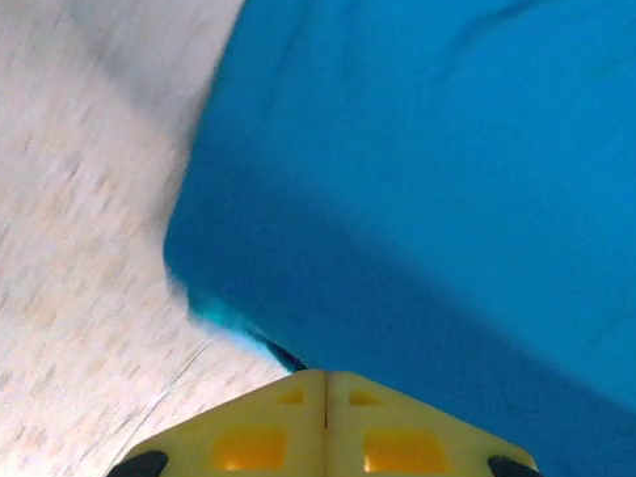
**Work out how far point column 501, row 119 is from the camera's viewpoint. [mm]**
about 258 millimetres

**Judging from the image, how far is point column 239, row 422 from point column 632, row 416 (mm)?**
about 309 millimetres

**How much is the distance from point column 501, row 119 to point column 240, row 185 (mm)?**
about 142 millimetres

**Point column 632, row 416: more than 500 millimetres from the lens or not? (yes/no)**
no

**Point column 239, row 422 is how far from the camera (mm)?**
about 72 millimetres

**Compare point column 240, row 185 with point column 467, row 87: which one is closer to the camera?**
point column 240, row 185

